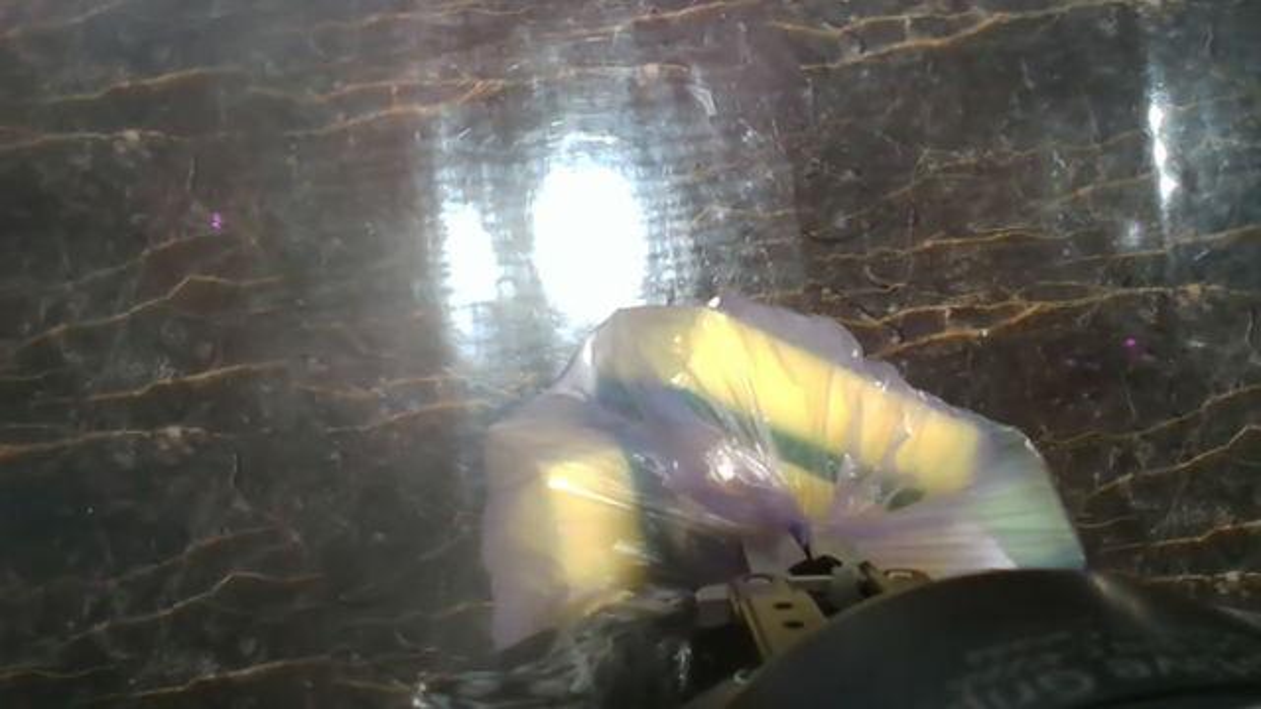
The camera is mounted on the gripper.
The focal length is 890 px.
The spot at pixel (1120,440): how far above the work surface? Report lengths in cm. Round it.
It's 0 cm up.
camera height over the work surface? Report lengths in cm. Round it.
The camera is at 45 cm.
